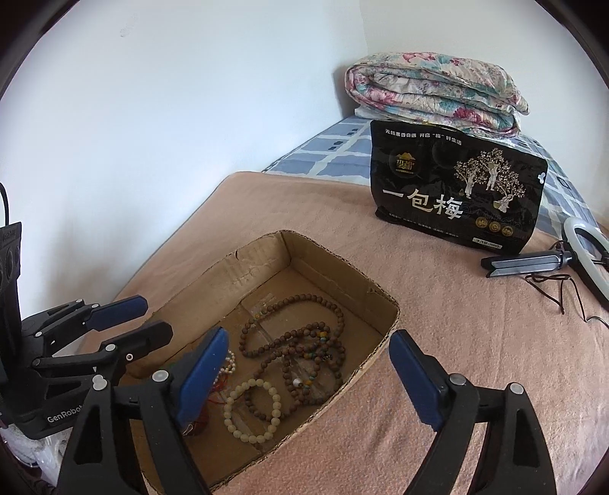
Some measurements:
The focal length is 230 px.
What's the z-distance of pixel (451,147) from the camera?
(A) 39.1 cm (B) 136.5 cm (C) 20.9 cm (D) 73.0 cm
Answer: (C)
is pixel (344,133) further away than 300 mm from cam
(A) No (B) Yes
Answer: (B)
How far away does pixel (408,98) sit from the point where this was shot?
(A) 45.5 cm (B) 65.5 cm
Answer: (B)
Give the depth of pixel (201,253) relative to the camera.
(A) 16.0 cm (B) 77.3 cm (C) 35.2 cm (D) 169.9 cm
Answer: (C)
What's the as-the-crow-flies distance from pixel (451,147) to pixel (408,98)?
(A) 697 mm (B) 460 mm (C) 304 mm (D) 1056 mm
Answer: (A)
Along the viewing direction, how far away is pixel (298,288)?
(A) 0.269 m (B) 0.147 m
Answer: (A)
